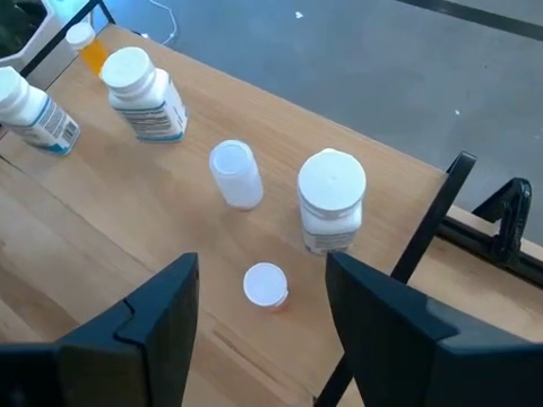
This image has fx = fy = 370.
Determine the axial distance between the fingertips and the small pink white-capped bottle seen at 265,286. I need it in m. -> 0.094
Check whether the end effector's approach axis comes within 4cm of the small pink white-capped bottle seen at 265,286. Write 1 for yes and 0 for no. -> 0
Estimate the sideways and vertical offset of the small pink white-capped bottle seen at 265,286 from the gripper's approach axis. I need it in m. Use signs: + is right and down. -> 0.008, 0.068
